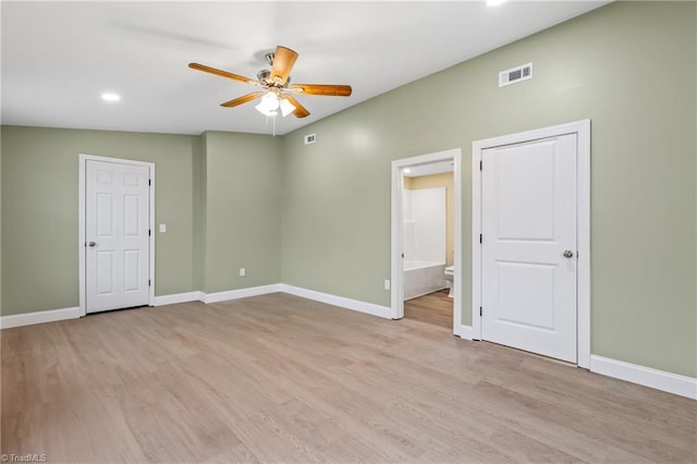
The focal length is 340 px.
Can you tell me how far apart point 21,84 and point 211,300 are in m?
3.45

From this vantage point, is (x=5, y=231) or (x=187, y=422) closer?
(x=187, y=422)

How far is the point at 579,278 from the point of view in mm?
2846

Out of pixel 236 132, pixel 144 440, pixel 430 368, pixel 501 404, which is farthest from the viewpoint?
pixel 236 132

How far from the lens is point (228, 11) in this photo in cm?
254

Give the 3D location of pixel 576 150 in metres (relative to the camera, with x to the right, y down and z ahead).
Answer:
(1.88, -0.67, 2.84)

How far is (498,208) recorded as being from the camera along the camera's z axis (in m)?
3.35

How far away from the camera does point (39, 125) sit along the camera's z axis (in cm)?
458

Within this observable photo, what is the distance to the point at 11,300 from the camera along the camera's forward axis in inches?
173

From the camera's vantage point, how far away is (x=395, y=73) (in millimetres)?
3768

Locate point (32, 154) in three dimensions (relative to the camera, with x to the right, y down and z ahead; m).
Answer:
(-4.18, -1.03, 4.55)

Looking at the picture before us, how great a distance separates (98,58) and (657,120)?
456 cm

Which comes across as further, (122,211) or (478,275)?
(122,211)

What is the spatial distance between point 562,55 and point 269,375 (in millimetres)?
3616

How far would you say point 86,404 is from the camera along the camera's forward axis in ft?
7.75

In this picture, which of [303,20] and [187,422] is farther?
[303,20]

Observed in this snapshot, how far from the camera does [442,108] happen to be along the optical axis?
12.3 feet

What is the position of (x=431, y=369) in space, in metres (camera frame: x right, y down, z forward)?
(0.69, 1.15, 2.87)

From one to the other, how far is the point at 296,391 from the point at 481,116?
303cm

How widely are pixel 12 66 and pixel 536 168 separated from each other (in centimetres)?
483

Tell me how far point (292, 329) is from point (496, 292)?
89.3 inches

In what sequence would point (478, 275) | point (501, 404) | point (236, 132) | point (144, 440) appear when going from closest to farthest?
1. point (144, 440)
2. point (501, 404)
3. point (478, 275)
4. point (236, 132)

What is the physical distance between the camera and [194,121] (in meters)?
4.99
